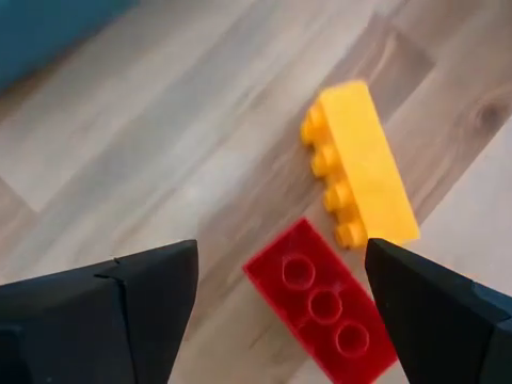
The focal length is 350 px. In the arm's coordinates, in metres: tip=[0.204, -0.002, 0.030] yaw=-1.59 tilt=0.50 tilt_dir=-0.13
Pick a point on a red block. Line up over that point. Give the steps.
Red block: pixel (308, 287)
Spot straight below the gripper: (272, 253)
Error right in the picture ≈ 0.014 m
Error up in the picture ≈ -0.014 m
Picture right, in the arm's axes = (cos(yaw), sin(yaw)) = (cos(-1.59), sin(-1.59)) = (-0.019, -1.000)
Picture up, in the arm's axes = (-sin(yaw), cos(yaw)) = (1.000, -0.019)
Move = error right × picture right + error up × picture up = 0.014 × (-0.019, -1.000) + (-0.014) × (1.000, -0.019) = (-0.014, -0.014) m
New position = tip + move = (0.204, -0.002) + (-0.014, -0.014) = (0.190, -0.016) m
Distance to move = √((-0.014)² + (-0.014)²) = 0.01980 m
Lined up to begin with (within 0.02 m)? 0.01980 < 0.02, so yes
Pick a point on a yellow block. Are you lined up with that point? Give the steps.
Yellow block: pixel (366, 196)
Spot straight below the gripper: (272, 253)
Error right in the picture ≈ 0.037 m
Error up in the picture ≈ 0.022 m
Picture right, in the arm's axes = (cos(yaw), sin(yaw)) = (cos(-1.59), sin(-1.59)) = (-0.019, -1.000)
Picture up, in the arm's axes = (-sin(yaw), cos(yaw)) = (1.000, -0.019)
Move = error right × picture right + error up × picture up = 0.037 × (-0.019, -1.000) + 0.022 × (1.000, -0.019) = (0.021, -0.037) m
New position = tip + move = (0.204, -0.002) + (0.021, -0.037) = (0.225, -0.039) m
Distance to move = √(0.021² + (-0.037)²) = 0.043 m
Lined up (within 0.02 m)? 0.043 ≥ 0.02, so no
